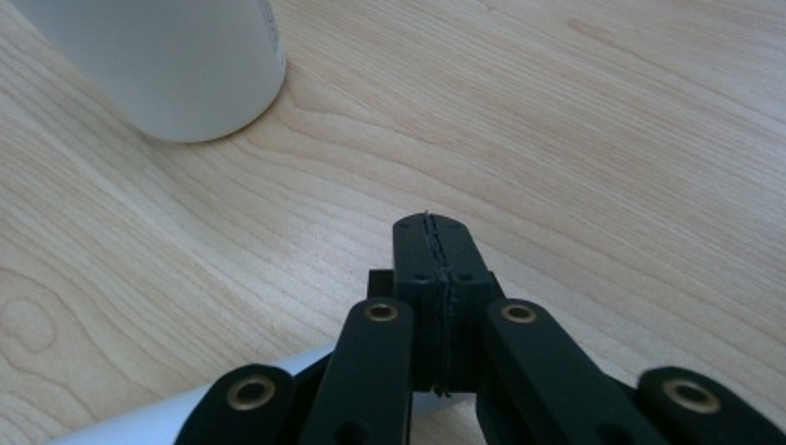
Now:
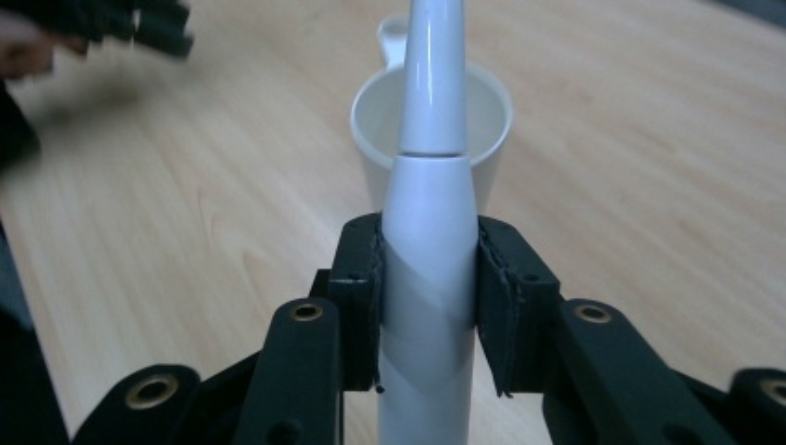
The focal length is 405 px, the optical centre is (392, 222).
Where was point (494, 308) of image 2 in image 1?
on the gripper
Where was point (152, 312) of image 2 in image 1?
out of view
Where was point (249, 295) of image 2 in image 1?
out of view
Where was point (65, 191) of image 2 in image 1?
out of view
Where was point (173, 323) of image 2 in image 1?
out of view
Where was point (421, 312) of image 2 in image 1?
moved
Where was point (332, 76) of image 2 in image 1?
out of view
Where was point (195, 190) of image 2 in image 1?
out of view
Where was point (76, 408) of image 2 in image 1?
out of view
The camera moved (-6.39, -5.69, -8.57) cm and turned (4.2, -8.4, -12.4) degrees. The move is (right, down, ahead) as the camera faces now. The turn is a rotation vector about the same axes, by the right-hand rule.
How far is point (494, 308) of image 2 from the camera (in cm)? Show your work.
Match in image 1: it moves with the camera, so can't triangulate
Depth ≈ 8.2 cm
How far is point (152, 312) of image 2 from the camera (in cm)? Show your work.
Match in image 1: out of view, so can't triangulate
Depth ≈ 25.2 cm
